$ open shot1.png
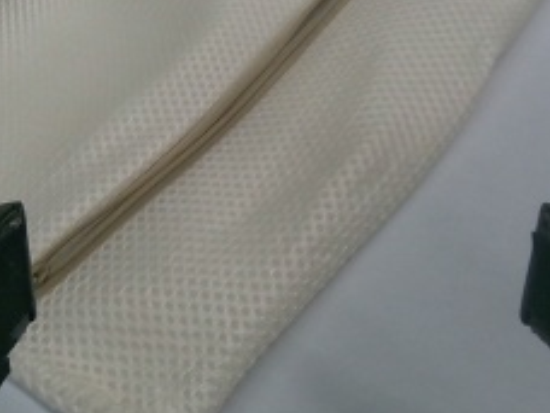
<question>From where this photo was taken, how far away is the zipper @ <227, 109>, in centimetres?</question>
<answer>19.9 cm.</answer>
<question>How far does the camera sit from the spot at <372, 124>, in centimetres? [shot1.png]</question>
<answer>Approximately 18.9 cm.</answer>
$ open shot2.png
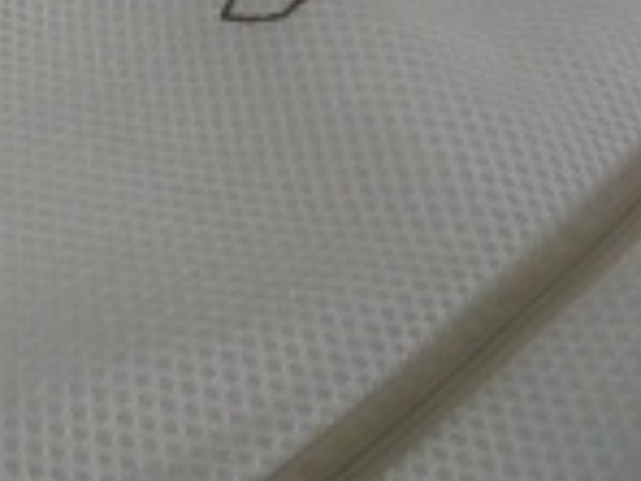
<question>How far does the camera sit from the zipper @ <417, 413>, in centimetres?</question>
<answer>It's 17.5 cm away.</answer>
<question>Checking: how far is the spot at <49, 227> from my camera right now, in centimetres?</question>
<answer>Around 18.8 cm.</answer>
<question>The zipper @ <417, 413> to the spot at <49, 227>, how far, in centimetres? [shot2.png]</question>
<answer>About 8.1 cm apart.</answer>
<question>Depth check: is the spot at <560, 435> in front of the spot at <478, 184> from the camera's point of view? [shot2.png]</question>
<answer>yes</answer>
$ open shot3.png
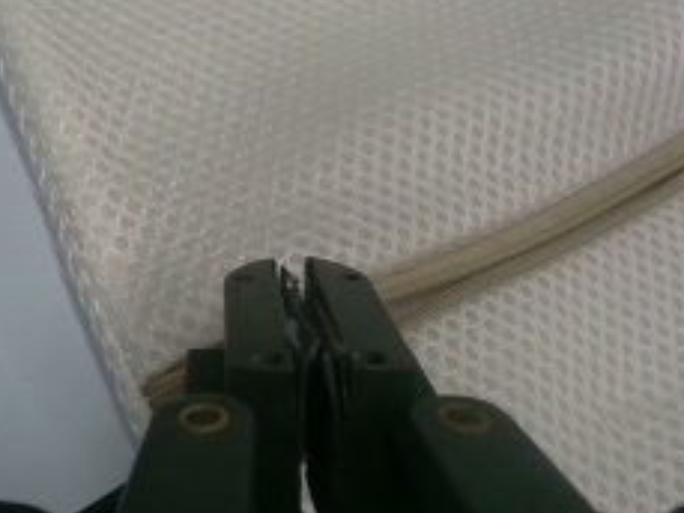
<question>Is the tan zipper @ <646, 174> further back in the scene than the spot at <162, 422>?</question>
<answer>yes</answer>
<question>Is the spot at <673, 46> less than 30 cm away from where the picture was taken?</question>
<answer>yes</answer>
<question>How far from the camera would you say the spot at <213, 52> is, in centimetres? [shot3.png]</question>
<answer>The camera is 14.3 cm from the spot at <213, 52>.</answer>
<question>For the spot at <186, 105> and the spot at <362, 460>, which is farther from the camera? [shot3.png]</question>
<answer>That's the spot at <186, 105>.</answer>
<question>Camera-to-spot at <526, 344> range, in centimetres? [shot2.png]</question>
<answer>Around 18.9 cm.</answer>
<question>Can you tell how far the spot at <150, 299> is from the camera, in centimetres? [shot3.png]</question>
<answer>The spot at <150, 299> sits about 9.9 cm away.</answer>
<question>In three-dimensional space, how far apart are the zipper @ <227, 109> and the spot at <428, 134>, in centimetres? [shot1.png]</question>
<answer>It's about 7.4 cm.</answer>
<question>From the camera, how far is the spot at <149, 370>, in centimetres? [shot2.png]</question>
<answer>17.0 cm from the camera.</answer>
